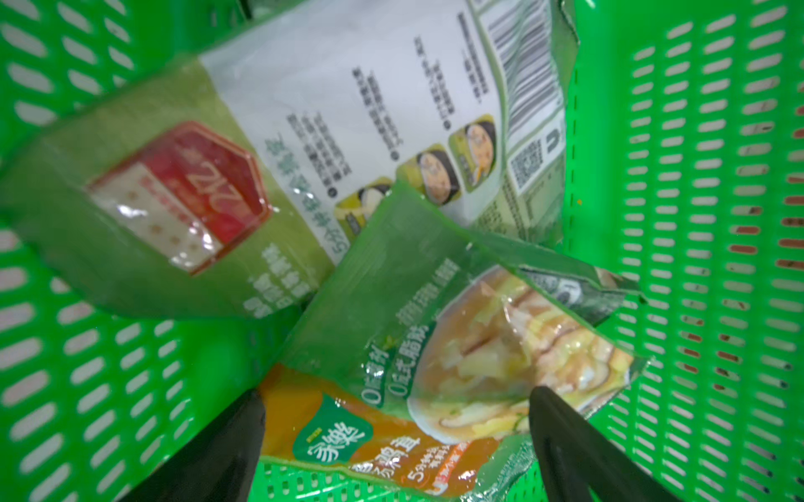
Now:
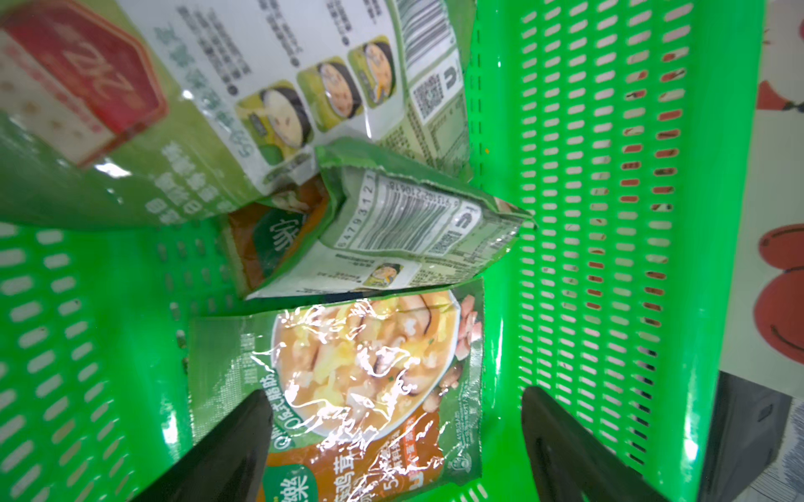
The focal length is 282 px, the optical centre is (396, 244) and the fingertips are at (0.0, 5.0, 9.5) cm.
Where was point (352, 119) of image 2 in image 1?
[448, 204]
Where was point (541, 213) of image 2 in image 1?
[648, 280]
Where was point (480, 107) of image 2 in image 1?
[574, 153]
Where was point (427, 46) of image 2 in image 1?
[531, 112]
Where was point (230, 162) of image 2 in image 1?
[323, 259]
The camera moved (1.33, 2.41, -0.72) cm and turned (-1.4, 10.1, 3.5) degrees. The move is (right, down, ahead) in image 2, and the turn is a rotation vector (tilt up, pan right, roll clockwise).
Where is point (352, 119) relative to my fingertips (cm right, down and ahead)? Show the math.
In image 1: (448, 204)
Lens distortion: small
Without the rotation = (448, 204) rotated by (1.4, -10.1, -3.5) degrees = (395, 196)
Parallax in y = 196 − 119 = 77 px
Pixels from centre = 196 − 244 = -48 px
Depth = (focal length × move down − pixels from centre × move ahead) / parallax = (282 × 2.41 − (-48) × (-0.72)) / 77 = (679.62 − 34.56) / 77 = 645.06 / 77 = 8.4 cm
Right of the camera ≈ -1.3 cm
Down from the camera ≈ -3.5 cm
Offset = (right, down, depth) − fingertips = (-1.3, -3.5, 8.4) − (0.0, 5.0, 9.5) = (-1.3, -8.5, -1.1) cm
Would closing now pinch that exact spot? no
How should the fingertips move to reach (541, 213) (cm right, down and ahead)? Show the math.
In image 1: (648, 280)
Lens distortion: small, but non-square pixels can throw off triangulation
Depth by eye ≈ 16.7 cm
Right of the camera = (x − centre x) × depth / focal length = (541 − 396) × 16.7 / 282 = 8.6 cm
Down from the camera = (y − centre y) × depth / focal length = (213 − 244) × 16.7 / 282 = -1.8 cm
Offset = (right, down, depth) − fingertips = (8.6, -1.8, 16.7) − (0.0, 5.0, 9.5) = (8.6, -6.8, 7.2) cm
Would closing now pinch that exact spot? no
